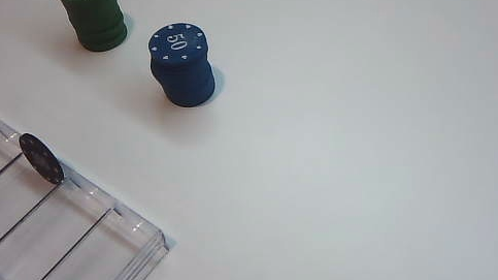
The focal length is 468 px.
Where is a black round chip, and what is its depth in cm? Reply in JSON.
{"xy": [41, 157], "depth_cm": 29.8}
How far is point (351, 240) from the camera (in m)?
0.289
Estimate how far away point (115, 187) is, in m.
0.313
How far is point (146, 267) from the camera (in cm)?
28.1
